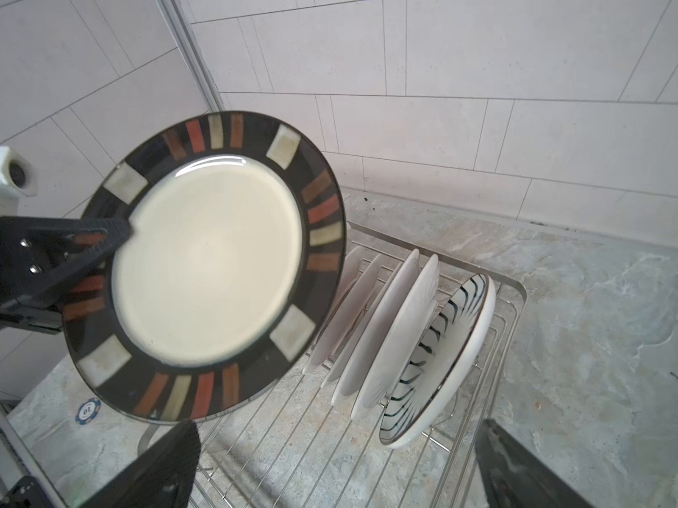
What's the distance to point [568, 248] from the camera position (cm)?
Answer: 49.8
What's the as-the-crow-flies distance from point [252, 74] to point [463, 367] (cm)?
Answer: 68.6
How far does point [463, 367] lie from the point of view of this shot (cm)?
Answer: 21.6
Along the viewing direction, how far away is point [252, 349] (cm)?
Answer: 17.5
